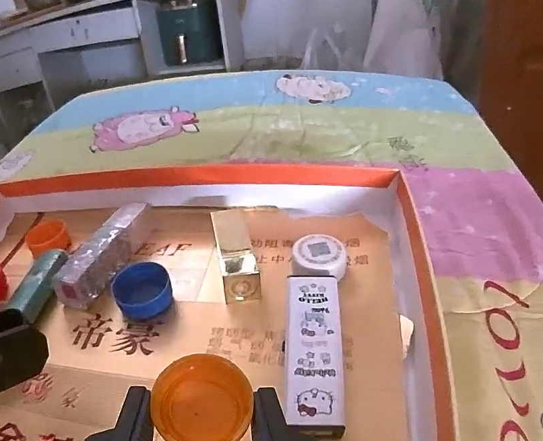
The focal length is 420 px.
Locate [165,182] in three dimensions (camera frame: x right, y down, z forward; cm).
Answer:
(-6.9, -2.6, 26.8)

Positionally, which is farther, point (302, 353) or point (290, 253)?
point (290, 253)

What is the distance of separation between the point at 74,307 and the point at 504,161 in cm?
36.2

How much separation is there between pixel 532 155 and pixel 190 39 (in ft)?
4.41

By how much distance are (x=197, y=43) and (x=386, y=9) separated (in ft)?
2.48

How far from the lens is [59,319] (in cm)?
19.8

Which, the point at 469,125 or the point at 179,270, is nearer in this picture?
the point at 179,270

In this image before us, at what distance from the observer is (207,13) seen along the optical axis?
59.79 inches

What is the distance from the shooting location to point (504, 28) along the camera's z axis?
28.35 inches

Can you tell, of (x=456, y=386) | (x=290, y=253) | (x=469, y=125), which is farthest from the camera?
(x=469, y=125)

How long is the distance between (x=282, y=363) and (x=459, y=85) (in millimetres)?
1487

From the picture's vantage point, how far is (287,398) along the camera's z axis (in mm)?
150

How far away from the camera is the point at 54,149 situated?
0.41 m

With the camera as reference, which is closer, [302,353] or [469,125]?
[302,353]

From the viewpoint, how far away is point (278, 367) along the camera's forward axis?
174 mm

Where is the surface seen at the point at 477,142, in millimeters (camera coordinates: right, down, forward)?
(200, -82, 366)

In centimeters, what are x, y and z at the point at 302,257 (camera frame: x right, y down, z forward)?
(1.6, 1.9, 21.4)

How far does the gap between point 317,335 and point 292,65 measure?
1.79m

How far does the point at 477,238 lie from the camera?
250 millimetres

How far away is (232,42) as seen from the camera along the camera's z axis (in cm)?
157.3

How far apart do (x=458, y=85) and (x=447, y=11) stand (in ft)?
0.91

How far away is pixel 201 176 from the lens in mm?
264

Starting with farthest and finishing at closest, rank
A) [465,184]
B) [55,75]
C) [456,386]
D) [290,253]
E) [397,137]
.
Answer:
[55,75]
[397,137]
[465,184]
[290,253]
[456,386]
